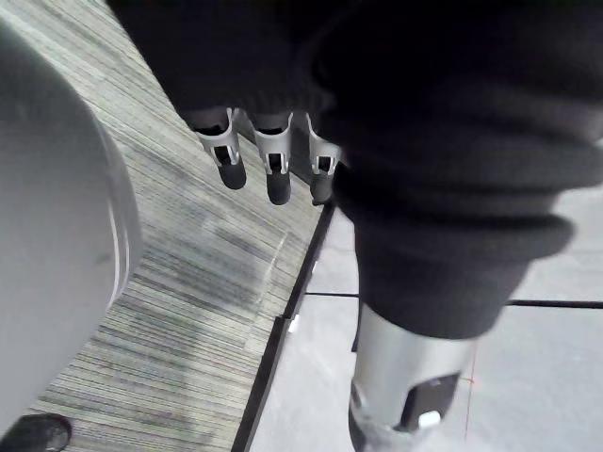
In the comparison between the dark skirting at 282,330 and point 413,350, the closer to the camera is point 413,350.
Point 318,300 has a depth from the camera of 0.648 m.
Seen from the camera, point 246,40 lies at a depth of 0.058 m.
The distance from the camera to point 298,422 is 0.528 m.
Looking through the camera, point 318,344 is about 0.580 m away.
